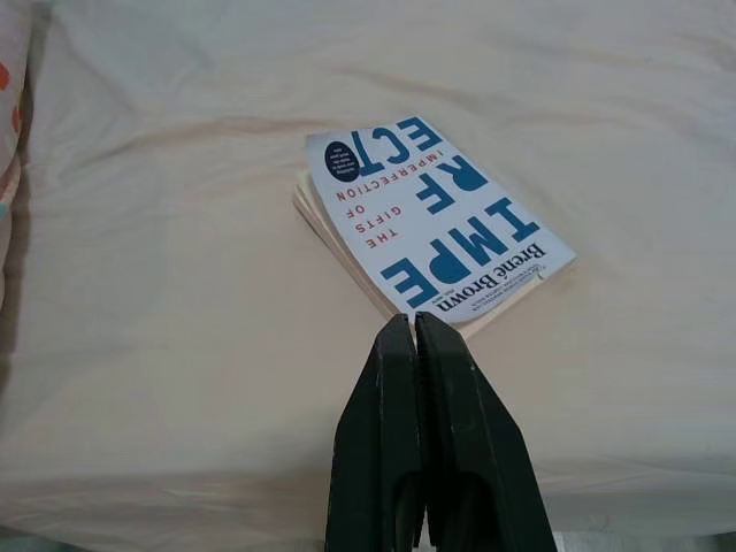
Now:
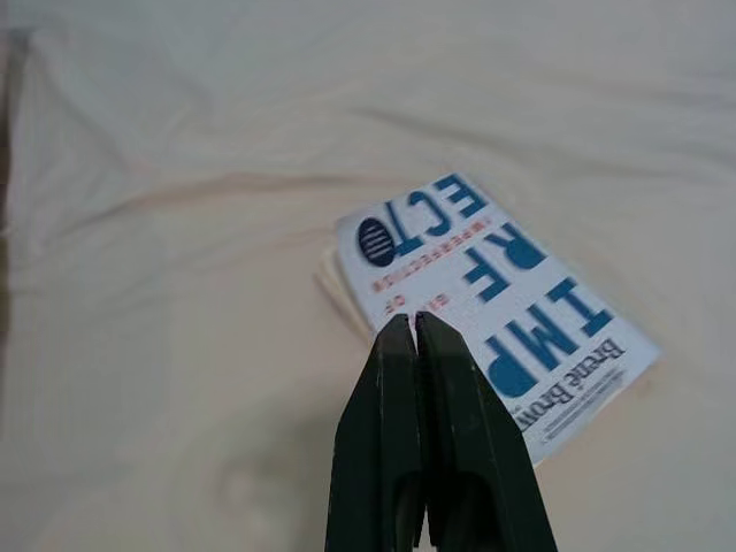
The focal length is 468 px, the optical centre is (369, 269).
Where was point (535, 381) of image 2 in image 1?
[468, 272]
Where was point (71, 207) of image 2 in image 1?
[85, 147]
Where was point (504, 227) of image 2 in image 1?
[454, 158]
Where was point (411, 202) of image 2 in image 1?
[375, 136]
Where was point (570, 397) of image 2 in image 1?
[496, 283]
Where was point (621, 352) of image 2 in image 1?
[543, 253]
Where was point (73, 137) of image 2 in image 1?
[87, 91]
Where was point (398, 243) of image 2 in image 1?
[361, 165]
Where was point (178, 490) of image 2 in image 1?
[168, 364]
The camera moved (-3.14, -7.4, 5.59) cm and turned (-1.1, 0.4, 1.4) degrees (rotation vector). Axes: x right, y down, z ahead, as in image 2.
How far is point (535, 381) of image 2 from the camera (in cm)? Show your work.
Match in image 1: (468, 272)
Lens distortion: small
Corrected for the turn = (468, 272) rotated by (1.1, -0.4, -1.4) degrees = (465, 261)
Shift in y = 261 - 381 = -120 px
Pixels from centre = 261 - 269 = -8 px
Depth = (focal length * move down - pixels from centre * move ahead) / shift = (468 * (-7.4) - (-8) * 5.59) / (-120) = (-3463.2 - (-44.72)) / (-120) = -3418.48 / (-120) = 28.5 cm
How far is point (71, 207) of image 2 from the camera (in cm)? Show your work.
Match in image 1: (85, 147)
Lens distortion: small
Corrected for the turn = (85, 147) rotated by (1.1, -0.4, -1.4) degrees = (76, 144)
Shift in y = 144 - 207 = -63 px
Pixels from centre = 144 - 269 = -125 px
Depth = (focal length * move down - pixels from centre * move ahead) / shift = (468 * (-7.4) - (-125) * 5.59) / (-63) = (-3463.2 - (-698.75)) / (-63) = -2764.45 / (-63) = 43.9 cm
